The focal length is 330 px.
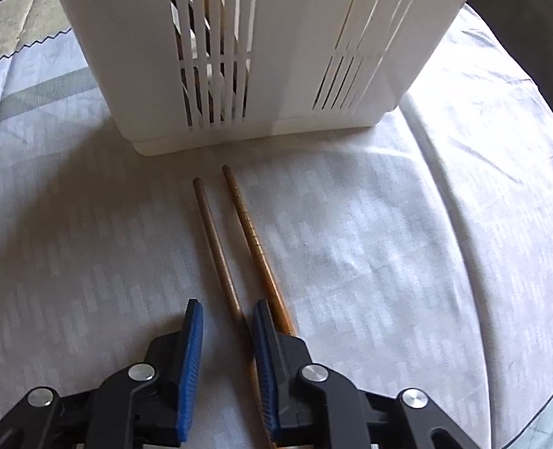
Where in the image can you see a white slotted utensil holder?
(282, 15)

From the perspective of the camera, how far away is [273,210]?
146 mm

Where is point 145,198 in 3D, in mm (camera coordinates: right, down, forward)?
(-58, -12, 138)

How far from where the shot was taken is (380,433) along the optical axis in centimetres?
6.5

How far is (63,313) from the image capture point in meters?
0.12

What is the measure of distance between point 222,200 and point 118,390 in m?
0.09

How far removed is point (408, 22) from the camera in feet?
0.31

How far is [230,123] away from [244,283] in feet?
0.22

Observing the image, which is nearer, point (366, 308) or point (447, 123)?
point (366, 308)

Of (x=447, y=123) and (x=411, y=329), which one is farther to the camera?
(x=447, y=123)

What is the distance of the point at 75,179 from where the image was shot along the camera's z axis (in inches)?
5.35

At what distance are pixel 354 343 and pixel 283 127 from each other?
0.336 feet

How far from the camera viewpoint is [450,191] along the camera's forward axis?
16.5 centimetres

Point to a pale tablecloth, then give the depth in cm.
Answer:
(58,266), 12.2 cm

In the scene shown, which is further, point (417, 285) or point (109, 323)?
point (417, 285)

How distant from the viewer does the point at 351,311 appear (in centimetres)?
13.6

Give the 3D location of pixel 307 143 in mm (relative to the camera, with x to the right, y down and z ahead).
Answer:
(16, -40, 159)

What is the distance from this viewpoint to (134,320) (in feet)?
0.40

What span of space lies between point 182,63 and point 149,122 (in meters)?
0.04
